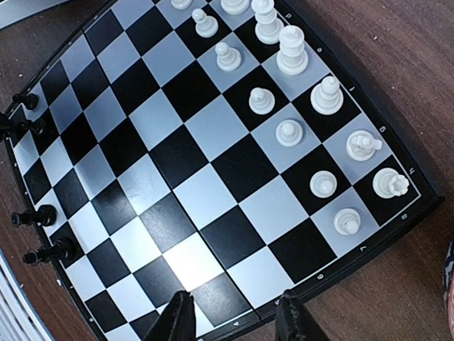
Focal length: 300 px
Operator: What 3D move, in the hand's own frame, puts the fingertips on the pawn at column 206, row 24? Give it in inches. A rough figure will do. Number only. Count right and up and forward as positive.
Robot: -1, 3, 6
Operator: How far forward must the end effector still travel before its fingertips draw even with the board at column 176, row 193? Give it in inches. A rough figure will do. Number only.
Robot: 4
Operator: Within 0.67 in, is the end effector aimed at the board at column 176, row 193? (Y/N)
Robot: N
